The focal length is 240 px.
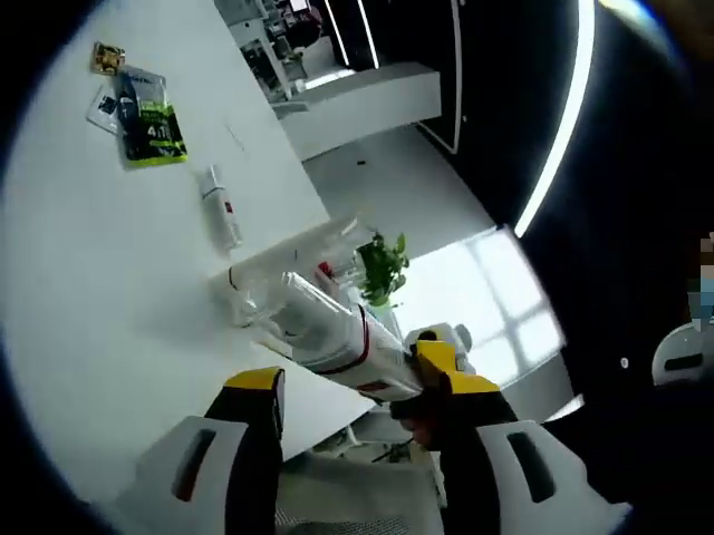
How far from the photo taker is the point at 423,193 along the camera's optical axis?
306.3 centimetres

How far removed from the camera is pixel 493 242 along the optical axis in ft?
8.730

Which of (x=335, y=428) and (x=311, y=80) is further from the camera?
(x=311, y=80)

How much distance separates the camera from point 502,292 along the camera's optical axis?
240.5 cm

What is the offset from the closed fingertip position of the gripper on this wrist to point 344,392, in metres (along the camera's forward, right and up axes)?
(0.406, -0.043, -0.261)

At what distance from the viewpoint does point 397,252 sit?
1.210m

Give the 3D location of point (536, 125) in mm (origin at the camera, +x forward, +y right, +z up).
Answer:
(1562, 1752, 1439)

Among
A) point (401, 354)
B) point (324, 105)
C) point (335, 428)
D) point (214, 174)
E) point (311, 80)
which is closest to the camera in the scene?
point (401, 354)

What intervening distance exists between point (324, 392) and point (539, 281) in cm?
292.7

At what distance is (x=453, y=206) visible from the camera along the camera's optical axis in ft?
9.564

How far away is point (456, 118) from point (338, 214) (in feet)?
7.127

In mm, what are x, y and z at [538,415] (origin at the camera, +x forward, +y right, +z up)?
(1672, 1948, -1631)

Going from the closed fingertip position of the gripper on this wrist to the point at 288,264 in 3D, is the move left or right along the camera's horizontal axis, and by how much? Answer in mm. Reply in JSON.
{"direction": "left", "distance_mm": 72}

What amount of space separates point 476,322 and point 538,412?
1.381m

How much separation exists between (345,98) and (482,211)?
230.8 centimetres

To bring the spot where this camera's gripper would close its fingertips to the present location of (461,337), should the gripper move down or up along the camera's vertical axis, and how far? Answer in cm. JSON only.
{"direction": "down", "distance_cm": 3.3}

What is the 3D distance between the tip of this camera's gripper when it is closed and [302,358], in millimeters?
54

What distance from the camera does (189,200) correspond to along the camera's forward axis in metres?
0.227

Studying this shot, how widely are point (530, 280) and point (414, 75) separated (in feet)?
9.893

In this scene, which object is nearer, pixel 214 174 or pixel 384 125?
pixel 214 174

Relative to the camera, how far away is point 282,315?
70mm

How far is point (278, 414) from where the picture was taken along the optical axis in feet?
0.248

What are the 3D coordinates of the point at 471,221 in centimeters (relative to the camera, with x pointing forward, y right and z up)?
(279.7, 141.3, 60.6)

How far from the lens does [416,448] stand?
1.786 m

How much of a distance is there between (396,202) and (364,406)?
2.795m

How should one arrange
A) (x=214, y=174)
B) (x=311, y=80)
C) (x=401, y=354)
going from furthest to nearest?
(x=311, y=80)
(x=214, y=174)
(x=401, y=354)

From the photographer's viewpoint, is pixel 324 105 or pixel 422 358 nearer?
pixel 422 358
